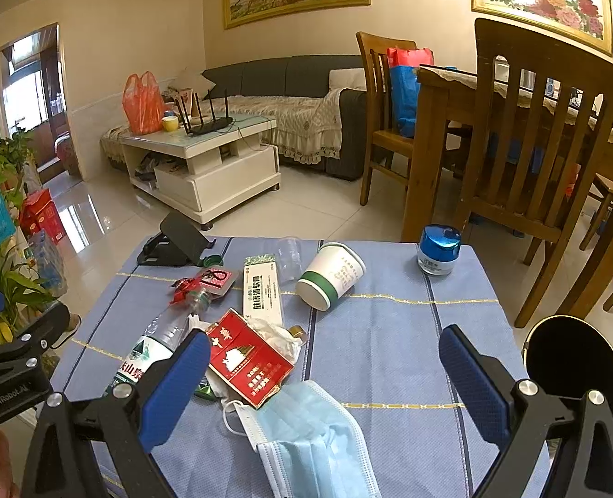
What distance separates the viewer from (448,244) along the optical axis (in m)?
0.365

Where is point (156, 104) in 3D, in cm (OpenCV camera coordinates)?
(-99.1, -93.2, 148.3)

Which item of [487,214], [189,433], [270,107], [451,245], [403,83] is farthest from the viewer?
[270,107]

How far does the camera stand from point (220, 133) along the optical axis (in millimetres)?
1252

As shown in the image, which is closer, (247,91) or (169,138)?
(169,138)

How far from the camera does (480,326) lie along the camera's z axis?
311mm

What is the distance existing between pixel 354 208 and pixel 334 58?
4.802 feet

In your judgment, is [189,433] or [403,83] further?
[403,83]

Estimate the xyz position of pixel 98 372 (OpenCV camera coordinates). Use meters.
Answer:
(-0.279, 0.161, 0.273)

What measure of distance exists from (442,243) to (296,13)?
2822 mm

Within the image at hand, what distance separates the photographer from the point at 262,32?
2.342 metres

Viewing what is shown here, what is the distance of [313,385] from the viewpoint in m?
0.254

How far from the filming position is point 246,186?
1.498 meters

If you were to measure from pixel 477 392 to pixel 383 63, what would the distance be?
54.63 inches

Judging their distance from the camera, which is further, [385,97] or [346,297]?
[385,97]

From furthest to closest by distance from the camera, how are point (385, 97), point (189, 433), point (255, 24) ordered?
point (255, 24) > point (385, 97) > point (189, 433)

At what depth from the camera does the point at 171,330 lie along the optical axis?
0.272 m

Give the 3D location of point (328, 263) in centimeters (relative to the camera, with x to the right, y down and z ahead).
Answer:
(2.6, 1.7, 34.7)

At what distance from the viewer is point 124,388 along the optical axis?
0.210 ft

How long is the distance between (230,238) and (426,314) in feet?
1.141

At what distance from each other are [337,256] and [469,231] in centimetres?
120.0

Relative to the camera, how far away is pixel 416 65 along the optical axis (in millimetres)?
1031

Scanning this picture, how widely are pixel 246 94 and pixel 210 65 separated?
1102 mm
